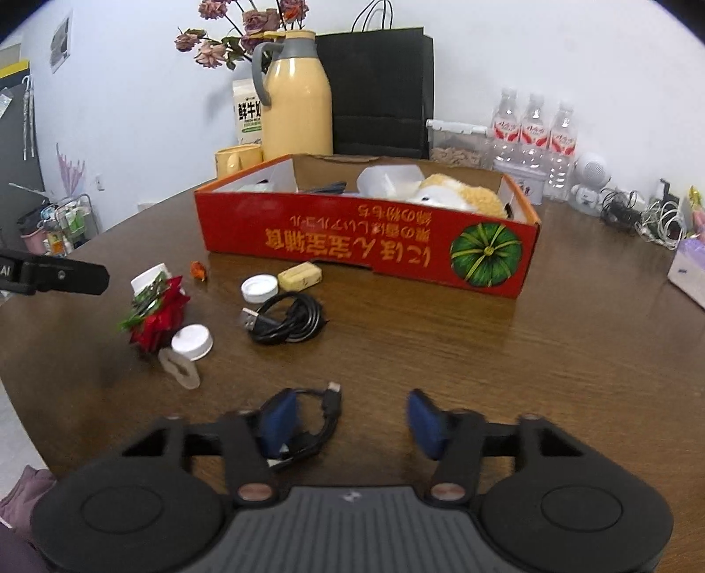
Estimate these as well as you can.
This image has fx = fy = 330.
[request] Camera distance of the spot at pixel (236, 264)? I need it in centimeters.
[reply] I'd estimate 31.1 centimeters.
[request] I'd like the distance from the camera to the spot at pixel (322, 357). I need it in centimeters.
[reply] Roughly 20.9 centimeters from the viewpoint.
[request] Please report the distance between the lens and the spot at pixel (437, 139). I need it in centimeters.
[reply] 54.1 centimeters, roughly.
